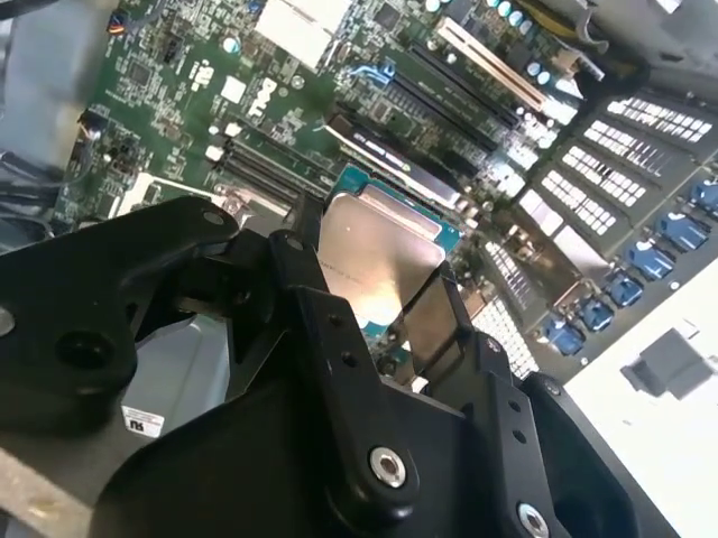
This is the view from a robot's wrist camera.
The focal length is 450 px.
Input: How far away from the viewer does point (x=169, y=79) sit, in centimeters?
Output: 28.0 centimeters or so.
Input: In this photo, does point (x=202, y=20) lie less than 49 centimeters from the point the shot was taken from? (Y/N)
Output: Y.
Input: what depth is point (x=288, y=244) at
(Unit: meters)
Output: Roughly 0.112 meters from the viewpoint.
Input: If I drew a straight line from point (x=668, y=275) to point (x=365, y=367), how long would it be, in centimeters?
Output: Approximately 21.3 centimeters.
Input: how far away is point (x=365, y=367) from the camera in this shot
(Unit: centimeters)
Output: I'd say 7.9 centimeters.
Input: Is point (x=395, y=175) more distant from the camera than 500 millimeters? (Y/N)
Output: N.
